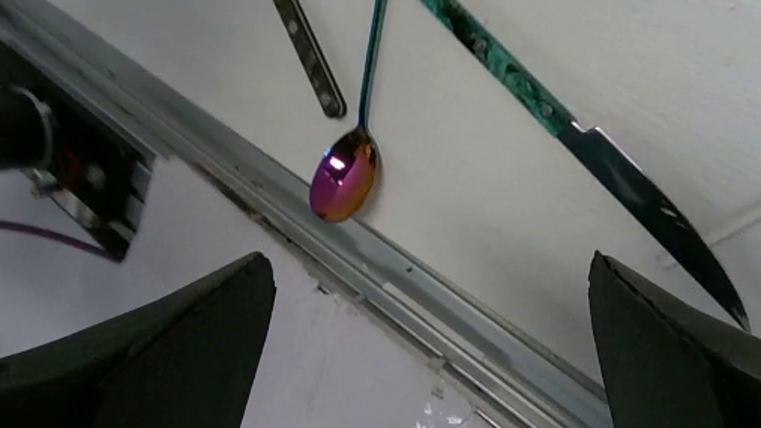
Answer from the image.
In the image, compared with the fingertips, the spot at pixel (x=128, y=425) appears lower.
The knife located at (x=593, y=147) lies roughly 15 cm from the fingertips.
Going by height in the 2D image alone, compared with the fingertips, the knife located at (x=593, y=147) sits higher.
